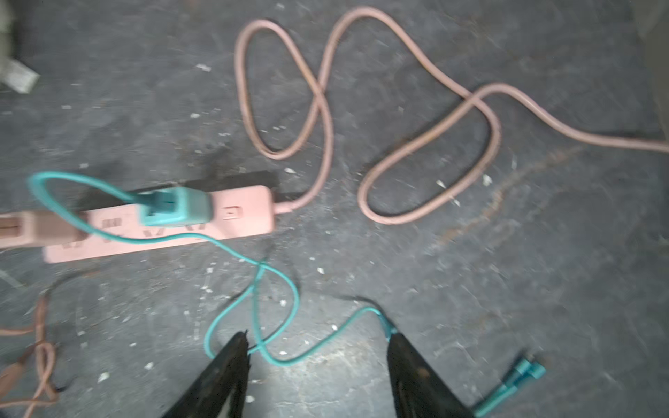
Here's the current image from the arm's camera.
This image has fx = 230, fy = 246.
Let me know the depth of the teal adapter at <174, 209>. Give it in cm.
Around 17.9 cm
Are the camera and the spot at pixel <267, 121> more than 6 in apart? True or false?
True
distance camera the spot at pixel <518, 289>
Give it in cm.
Around 23.9 cm
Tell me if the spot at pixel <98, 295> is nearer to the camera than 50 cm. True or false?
True
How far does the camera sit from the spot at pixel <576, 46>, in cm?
Around 24.9 cm
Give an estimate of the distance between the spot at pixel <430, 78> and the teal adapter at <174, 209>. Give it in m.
Around 0.274 m
